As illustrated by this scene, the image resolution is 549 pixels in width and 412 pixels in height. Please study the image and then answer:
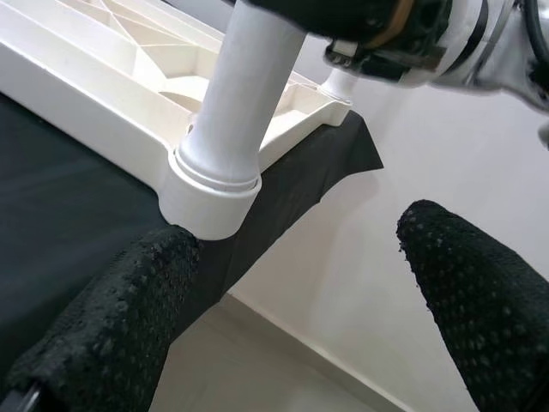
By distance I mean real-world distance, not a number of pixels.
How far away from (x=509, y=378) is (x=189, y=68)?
1.522ft

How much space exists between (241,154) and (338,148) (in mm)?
348

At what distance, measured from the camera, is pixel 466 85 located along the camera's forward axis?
240mm

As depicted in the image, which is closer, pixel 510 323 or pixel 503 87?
pixel 510 323

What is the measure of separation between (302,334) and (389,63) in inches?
32.42

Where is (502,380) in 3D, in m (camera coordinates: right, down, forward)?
(0.040, 0.031, 0.061)

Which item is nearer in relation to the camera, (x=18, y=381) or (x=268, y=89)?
(x=18, y=381)

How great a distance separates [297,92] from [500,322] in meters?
0.479

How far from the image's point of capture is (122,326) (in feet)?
0.200

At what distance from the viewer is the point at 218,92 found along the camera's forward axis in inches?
7.78

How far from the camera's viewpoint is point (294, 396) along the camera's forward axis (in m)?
0.862

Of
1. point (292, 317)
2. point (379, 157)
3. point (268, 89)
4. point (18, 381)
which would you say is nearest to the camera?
point (18, 381)

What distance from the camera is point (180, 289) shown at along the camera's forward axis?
86 mm

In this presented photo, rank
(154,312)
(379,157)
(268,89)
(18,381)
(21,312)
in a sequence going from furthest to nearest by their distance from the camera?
(379,157), (268,89), (21,312), (154,312), (18,381)

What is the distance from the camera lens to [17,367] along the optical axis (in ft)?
0.175

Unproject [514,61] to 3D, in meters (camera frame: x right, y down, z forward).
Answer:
(0.148, -0.090, 0.216)

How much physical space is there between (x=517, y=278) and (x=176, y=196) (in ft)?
0.630

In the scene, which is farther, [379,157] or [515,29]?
[379,157]

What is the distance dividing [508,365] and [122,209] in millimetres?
210

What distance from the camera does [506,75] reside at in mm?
222

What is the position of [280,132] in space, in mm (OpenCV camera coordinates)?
(4, -66, 319)

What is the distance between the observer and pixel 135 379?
0.064 m

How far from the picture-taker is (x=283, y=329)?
2.997 feet
